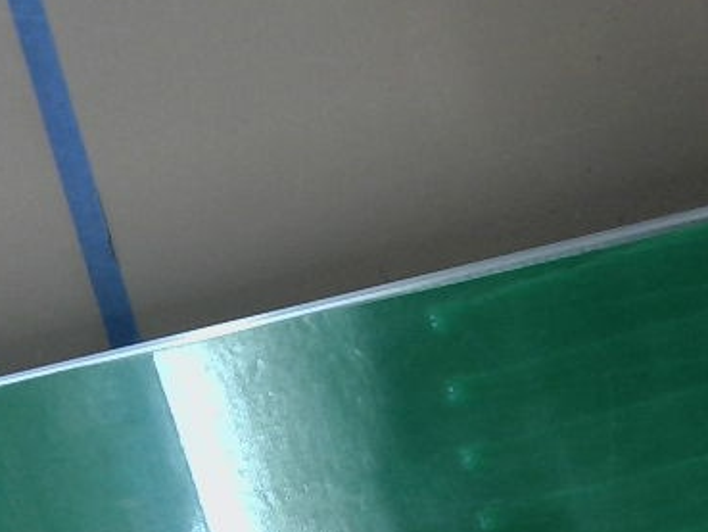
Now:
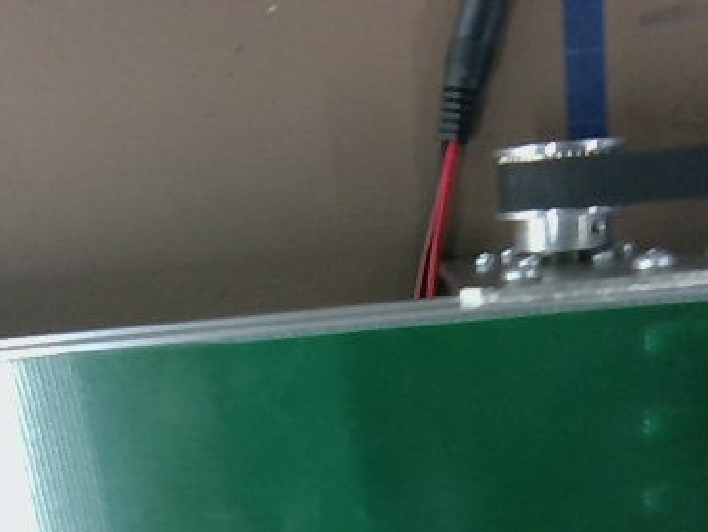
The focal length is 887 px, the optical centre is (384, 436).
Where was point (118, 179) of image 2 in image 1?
[518, 132]
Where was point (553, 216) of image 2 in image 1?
out of view
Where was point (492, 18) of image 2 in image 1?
out of view
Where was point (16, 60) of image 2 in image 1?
[424, 42]
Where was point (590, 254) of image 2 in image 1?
out of view
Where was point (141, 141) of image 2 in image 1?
[537, 93]
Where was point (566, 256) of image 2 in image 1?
out of view
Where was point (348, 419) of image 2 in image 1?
out of view
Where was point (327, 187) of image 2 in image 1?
out of view
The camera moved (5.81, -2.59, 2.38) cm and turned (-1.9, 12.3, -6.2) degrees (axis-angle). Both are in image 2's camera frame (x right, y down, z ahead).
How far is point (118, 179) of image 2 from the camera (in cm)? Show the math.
Same point in image 1: (518, 132)
Lens distortion: small
Without the rotation = (518, 132) rotated by (1.9, -12.3, 6.2) degrees = (361, 109)
Disparity in x = 361 - 118 = 243 px
Pixels from centre = 361 - 384 = -23 px
Depth = (focal length * move right - pixels from centre * move ahead) / disparity = (887 * 5.81 - (-23) * 2.38) / 243 = (5153.47 - (-54.74)) / 243 = 5208.21 / 243 = 21.4 cm
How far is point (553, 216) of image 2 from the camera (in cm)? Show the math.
Same point in image 1: out of view, so can't triangulate
Depth by eye ~ 18.1 cm
